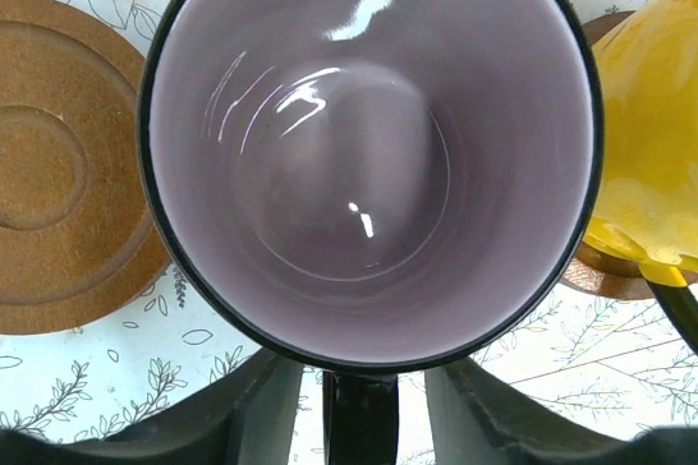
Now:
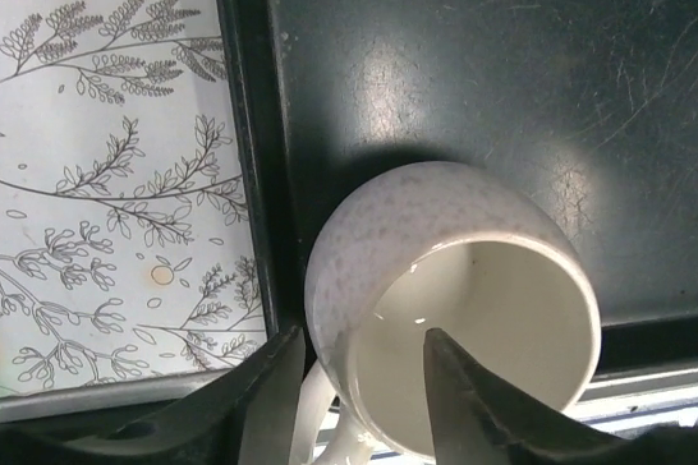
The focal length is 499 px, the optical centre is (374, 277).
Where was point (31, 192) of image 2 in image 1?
out of view
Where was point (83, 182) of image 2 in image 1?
out of view
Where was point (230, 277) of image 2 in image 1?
out of view
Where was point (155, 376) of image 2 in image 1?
out of view
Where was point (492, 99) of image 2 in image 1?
out of view
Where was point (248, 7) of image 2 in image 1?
out of view
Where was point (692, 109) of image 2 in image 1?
out of view
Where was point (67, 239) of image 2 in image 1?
out of view
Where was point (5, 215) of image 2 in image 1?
out of view
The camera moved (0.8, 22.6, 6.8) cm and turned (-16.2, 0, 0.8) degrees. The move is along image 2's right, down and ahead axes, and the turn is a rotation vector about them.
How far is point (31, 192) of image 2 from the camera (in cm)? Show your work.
Same point in image 1: out of view, so can't triangulate
Depth: about 19.0 cm
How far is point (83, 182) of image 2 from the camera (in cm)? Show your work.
Same point in image 1: out of view, so can't triangulate
Depth: about 19.2 cm
